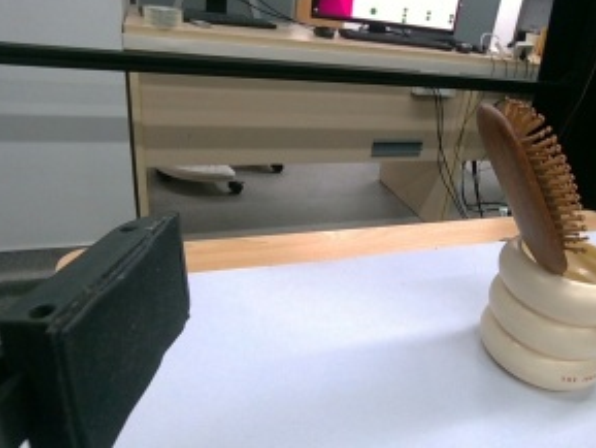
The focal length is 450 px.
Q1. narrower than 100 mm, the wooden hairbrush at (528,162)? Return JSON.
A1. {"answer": true}

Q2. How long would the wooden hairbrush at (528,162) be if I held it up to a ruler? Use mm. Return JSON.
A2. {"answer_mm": 110}

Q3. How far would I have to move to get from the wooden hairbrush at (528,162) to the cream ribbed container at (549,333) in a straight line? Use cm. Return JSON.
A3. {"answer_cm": 13.6}

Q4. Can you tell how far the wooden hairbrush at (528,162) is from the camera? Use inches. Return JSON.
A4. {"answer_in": 11.2}

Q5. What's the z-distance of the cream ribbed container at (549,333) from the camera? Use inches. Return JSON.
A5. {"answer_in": 13.1}

